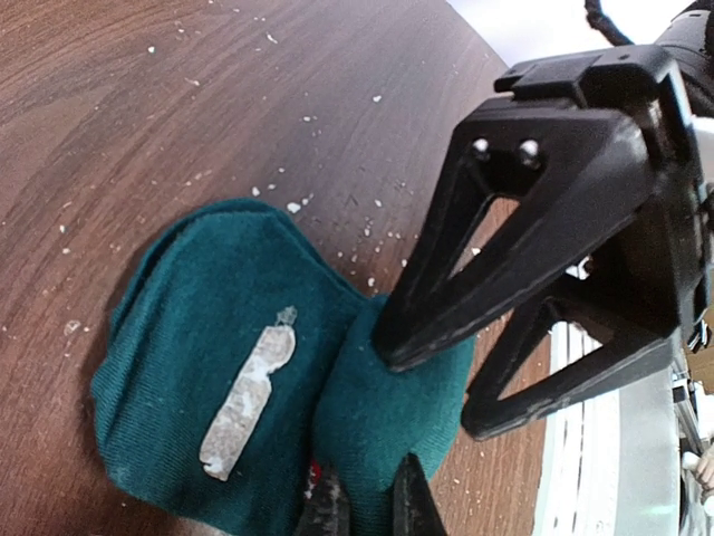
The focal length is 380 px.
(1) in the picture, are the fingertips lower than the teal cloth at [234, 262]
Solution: yes
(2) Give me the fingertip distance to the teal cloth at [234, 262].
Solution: ~6.8 centimetres
